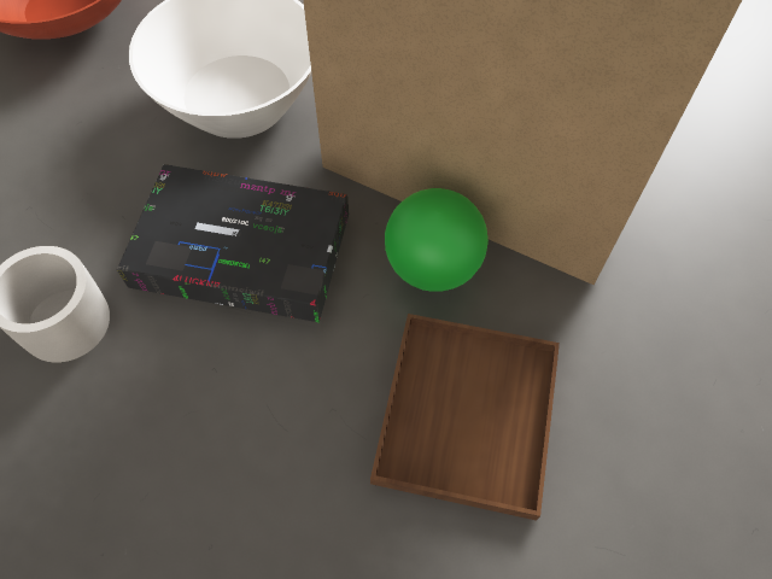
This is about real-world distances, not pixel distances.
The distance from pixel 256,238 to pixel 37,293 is 0.125 m.
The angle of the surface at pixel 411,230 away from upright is 53 deg.
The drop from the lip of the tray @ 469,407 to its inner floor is 0.008 m.
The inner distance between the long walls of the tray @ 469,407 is 0.079 m.
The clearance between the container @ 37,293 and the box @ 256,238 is 0.013 m.
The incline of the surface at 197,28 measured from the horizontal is 62 deg.
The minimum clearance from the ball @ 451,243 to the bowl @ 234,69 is 0.096 m.
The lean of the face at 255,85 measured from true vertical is 90 deg.
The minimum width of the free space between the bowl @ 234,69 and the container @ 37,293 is 0.102 m.
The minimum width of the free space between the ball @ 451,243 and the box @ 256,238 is 0.028 m.
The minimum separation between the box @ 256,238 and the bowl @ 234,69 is 0.027 m.
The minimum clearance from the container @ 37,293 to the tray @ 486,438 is 0.162 m.
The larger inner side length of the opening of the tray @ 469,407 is 0.088 m.
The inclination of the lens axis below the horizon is 61 deg.
